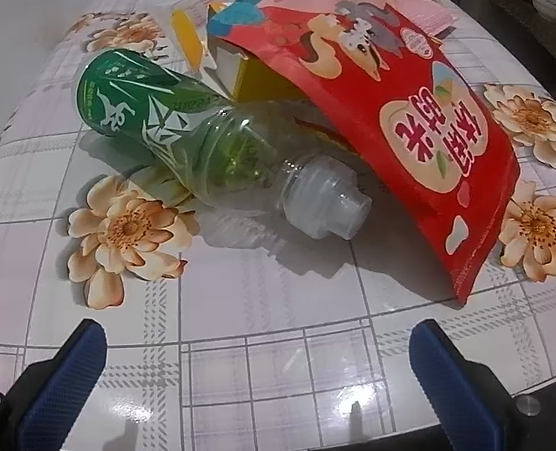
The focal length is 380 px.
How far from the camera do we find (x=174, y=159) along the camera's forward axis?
204 mm

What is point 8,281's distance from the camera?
0.209m

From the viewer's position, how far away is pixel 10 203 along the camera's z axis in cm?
25.0

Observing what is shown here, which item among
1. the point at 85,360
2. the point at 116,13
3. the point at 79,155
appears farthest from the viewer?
the point at 116,13

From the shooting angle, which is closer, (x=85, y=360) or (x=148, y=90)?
(x=85, y=360)

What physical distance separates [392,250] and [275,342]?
0.287ft

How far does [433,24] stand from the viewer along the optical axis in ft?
1.139

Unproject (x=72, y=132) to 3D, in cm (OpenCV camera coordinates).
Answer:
(-18.6, -8.5, 29.8)

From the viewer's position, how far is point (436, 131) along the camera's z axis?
0.626 ft

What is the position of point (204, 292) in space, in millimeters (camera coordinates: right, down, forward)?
(-41, 38, 206)

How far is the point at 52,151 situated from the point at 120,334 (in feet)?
0.631

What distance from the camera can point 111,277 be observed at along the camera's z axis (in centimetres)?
21.4

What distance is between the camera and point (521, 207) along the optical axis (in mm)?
226

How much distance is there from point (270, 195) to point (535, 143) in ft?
0.796

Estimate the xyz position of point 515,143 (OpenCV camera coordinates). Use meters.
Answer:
(0.199, -0.068, 0.263)

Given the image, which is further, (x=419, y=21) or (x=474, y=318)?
(x=419, y=21)

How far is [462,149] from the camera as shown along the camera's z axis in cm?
19.8

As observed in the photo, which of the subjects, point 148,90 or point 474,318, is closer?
point 474,318

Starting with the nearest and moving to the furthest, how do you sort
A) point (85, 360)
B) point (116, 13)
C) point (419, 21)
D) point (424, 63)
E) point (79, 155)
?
point (85, 360)
point (424, 63)
point (79, 155)
point (419, 21)
point (116, 13)

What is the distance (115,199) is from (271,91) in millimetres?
139

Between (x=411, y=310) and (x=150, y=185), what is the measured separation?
19.2 cm

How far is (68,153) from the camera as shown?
0.926 feet

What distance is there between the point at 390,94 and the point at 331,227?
0.254 ft
